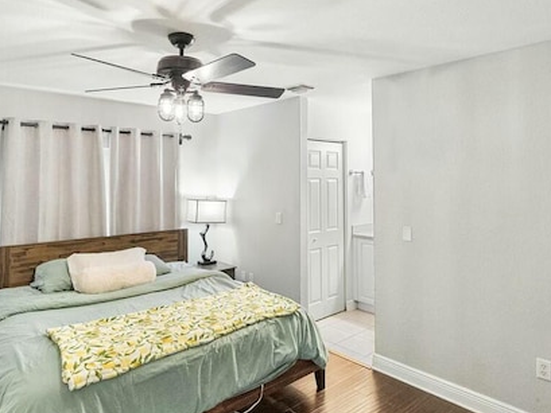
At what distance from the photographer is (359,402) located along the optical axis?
2823 mm

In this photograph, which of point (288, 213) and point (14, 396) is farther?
point (288, 213)

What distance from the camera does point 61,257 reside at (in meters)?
3.46

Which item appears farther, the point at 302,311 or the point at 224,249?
the point at 224,249

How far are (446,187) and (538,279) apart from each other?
2.73 feet

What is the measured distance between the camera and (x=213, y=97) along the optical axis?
3.88m

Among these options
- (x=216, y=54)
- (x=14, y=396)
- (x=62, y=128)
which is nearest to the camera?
(x=14, y=396)

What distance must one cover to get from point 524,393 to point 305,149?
2.64m

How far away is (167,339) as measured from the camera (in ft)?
6.82

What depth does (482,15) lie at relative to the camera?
216 centimetres

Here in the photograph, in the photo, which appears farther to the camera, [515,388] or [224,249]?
[224,249]

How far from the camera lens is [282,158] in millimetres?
4120

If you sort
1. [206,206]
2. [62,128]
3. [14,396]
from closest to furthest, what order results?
[14,396] < [62,128] < [206,206]

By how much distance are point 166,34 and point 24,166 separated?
2.12 meters

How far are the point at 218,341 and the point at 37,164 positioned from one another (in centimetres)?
254

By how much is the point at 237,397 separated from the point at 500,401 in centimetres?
181

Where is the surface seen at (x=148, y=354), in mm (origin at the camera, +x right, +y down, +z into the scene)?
(-678, 787, 1940)

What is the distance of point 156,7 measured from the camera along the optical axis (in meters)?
1.89

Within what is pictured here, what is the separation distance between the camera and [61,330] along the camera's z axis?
212cm

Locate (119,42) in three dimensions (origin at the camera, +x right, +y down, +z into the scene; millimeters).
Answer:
(-989, -1028, 2341)

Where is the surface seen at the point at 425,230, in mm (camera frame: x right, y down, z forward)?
(1156, 196, 3106)

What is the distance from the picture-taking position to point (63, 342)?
196cm

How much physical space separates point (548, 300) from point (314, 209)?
2333 mm
